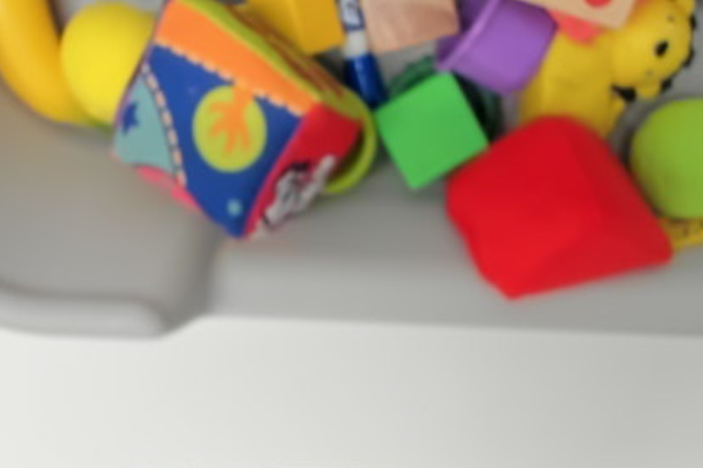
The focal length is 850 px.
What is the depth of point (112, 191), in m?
0.443
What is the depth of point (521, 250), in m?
0.409
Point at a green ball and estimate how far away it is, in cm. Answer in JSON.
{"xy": [695, 152], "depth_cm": 42.0}
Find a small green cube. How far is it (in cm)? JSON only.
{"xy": [430, 127], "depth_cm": 43.4}
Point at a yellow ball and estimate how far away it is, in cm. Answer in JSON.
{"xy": [107, 38], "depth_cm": 39.8}
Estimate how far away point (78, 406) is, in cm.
52.4
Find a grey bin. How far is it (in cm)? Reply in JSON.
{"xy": [0, 210], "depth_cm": 40.3}
